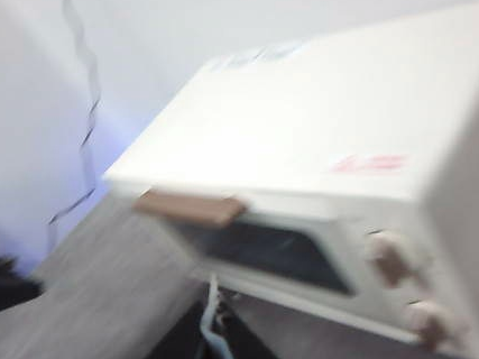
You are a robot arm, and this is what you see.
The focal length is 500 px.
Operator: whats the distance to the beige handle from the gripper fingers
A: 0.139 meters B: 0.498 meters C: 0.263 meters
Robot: C
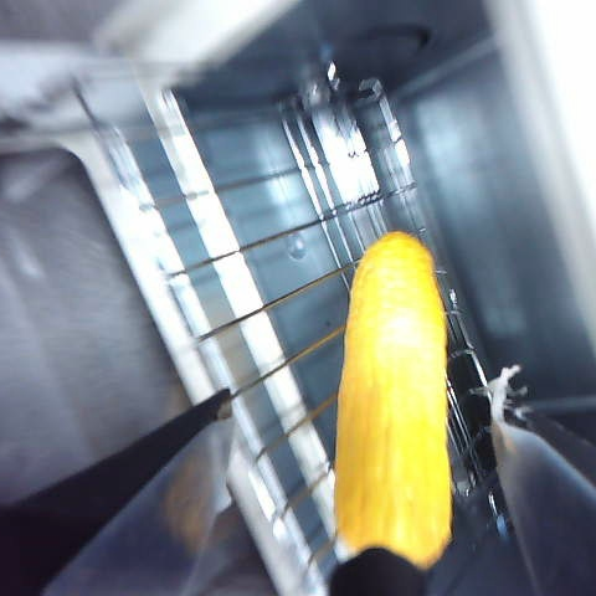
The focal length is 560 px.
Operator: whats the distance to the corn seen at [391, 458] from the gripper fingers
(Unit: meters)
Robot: 0.025 meters
